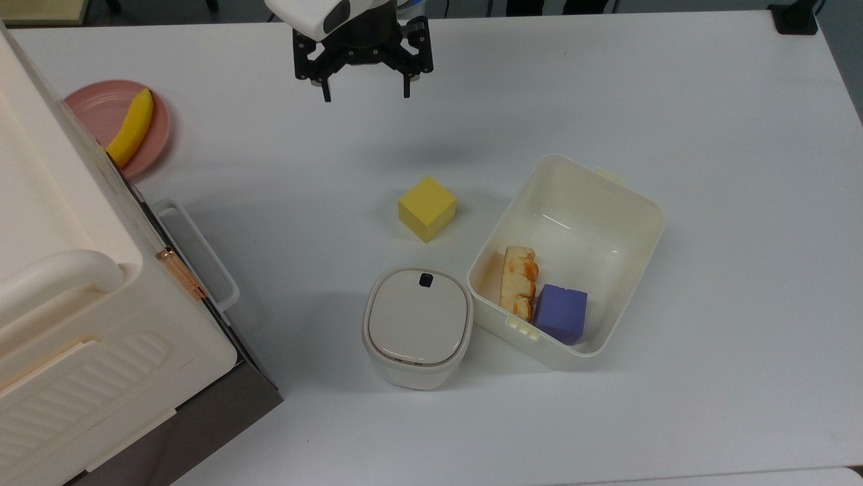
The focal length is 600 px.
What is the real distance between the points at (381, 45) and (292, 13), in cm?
13.9
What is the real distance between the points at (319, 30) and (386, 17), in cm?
8.7
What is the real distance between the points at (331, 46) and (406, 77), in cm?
9.6
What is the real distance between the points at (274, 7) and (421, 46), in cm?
17.1
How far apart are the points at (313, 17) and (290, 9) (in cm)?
2.2
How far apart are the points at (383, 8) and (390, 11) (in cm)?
1.7
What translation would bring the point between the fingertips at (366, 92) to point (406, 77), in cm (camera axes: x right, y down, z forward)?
4.9, -0.8, -3.3
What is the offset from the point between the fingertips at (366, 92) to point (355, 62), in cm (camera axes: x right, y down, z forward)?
-0.4, -1.5, -6.6
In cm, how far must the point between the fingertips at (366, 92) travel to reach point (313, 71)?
7.5
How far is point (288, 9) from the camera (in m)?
0.503
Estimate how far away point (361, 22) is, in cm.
55.7
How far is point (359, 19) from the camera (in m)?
0.553
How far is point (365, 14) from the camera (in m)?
0.549
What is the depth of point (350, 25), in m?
0.561
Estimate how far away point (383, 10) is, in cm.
55.6
